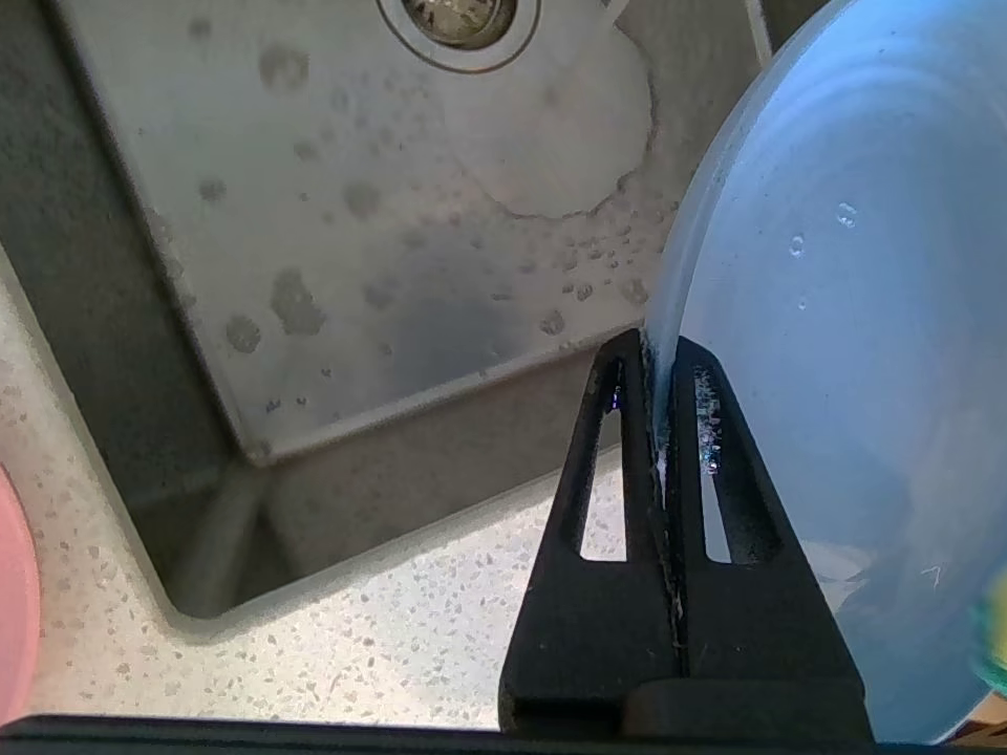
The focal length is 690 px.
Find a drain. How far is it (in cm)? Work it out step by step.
Position in the image: (465, 35)
Opposite edges: (397, 36), (532, 36)
Size in pixels = 532 - 397 = 135 px
Actual size ≈ 9.7 cm
Distance = focal length * actual size / size in pixels = 690 * 9.7 / 135 = 49.6 cm
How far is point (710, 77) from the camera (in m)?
0.56
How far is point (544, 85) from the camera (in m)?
0.50
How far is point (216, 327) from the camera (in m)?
0.43
